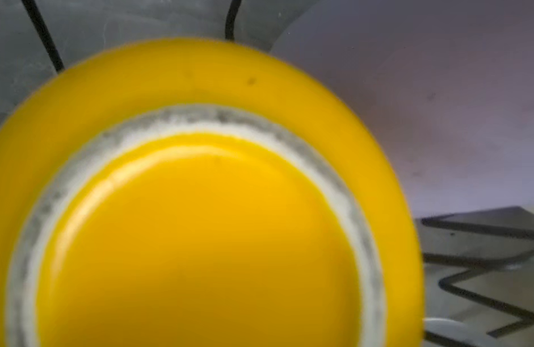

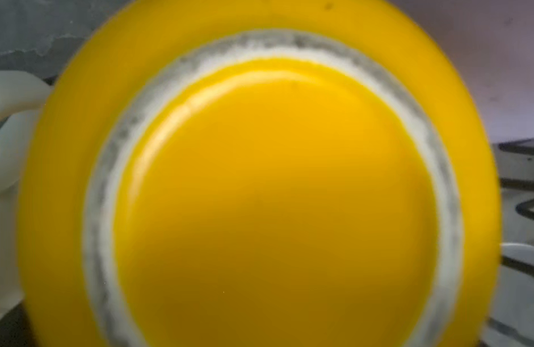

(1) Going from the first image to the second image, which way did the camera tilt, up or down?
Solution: down
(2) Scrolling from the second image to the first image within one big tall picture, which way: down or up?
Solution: up
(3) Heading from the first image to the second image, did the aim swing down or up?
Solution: down
